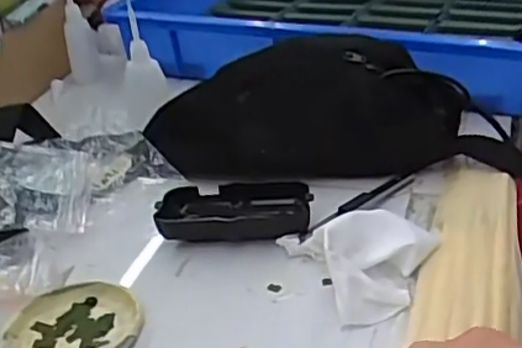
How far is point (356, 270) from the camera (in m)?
0.451
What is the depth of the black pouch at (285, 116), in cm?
58.6
